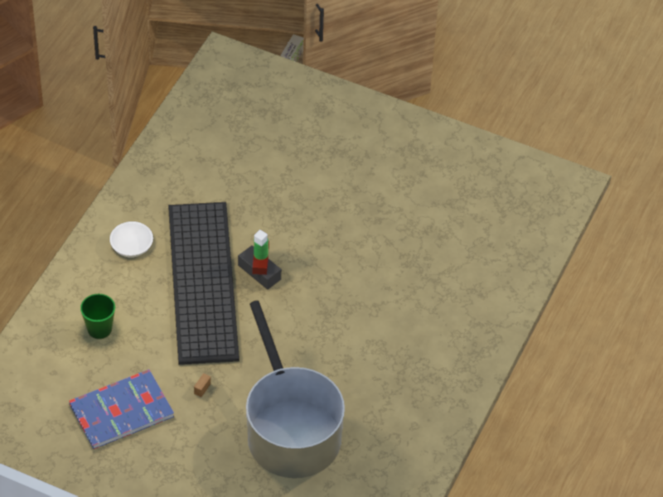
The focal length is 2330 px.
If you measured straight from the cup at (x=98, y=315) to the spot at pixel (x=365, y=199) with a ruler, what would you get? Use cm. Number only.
68
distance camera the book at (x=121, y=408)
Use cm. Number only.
484
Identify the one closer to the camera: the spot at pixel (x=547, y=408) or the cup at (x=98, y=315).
cup at (x=98, y=315)
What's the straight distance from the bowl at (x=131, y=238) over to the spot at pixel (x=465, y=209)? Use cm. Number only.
75
